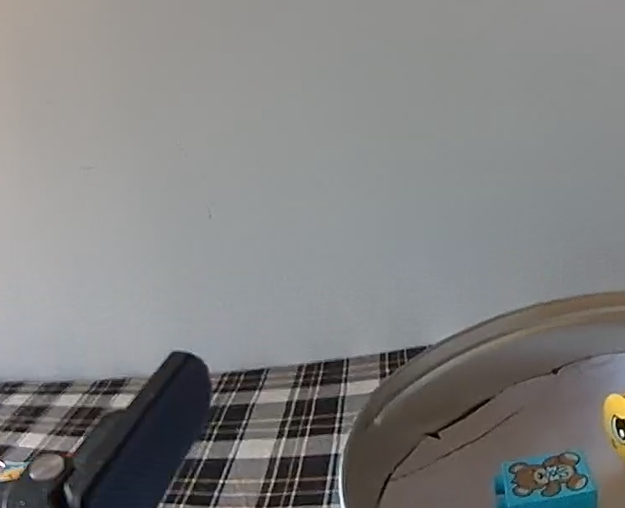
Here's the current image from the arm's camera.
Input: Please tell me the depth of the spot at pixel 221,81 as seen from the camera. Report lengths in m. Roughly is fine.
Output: Close to 0.39 meters.
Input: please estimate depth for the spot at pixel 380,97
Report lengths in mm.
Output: Estimated at 375 millimeters.
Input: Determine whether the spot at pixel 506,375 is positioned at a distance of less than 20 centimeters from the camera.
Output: No
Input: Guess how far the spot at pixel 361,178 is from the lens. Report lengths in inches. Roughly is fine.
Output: Around 15 inches.
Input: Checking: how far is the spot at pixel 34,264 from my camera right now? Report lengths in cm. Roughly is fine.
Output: The depth is 45 centimeters.
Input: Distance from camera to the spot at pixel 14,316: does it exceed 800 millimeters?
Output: No
